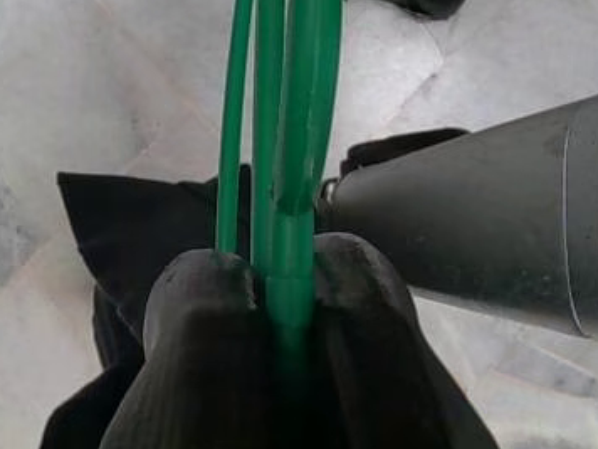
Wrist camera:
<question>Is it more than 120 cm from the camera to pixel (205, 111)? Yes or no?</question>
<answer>no</answer>
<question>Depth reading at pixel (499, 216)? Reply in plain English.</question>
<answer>It's roughly 24.1 cm from the lens.</answer>
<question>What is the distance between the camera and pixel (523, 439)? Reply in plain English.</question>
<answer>About 80.1 cm.</answer>
